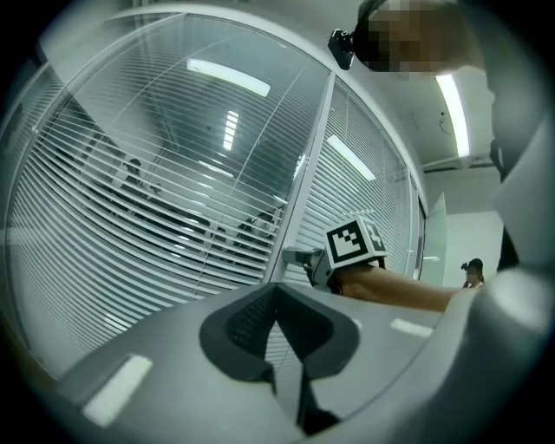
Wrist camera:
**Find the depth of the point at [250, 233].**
32.4 centimeters

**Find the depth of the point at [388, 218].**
68.7 centimeters

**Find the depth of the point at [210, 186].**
28.7 centimeters

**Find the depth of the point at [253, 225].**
32.6 centimeters

